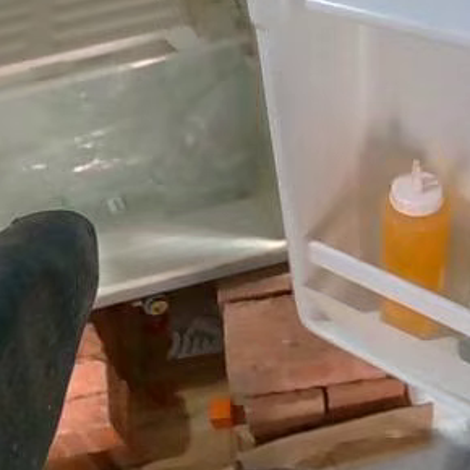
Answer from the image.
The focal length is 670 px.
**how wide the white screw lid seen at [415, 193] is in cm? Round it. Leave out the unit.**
4

